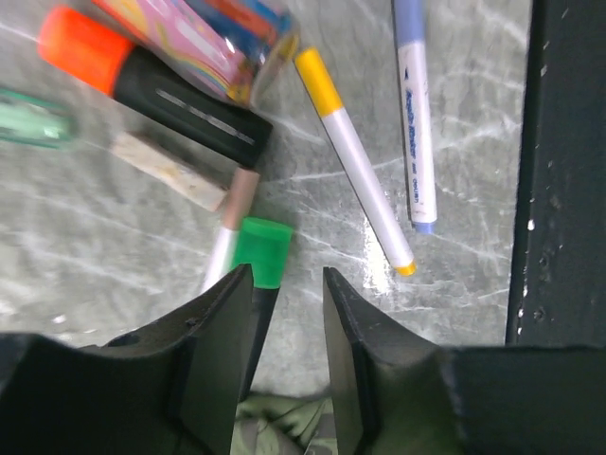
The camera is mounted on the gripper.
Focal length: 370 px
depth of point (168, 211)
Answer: 19.4 cm
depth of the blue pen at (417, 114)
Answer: 17.8 cm
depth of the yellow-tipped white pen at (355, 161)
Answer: 18.4 cm
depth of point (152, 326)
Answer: 8.5 cm
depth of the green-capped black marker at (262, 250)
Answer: 18.1 cm
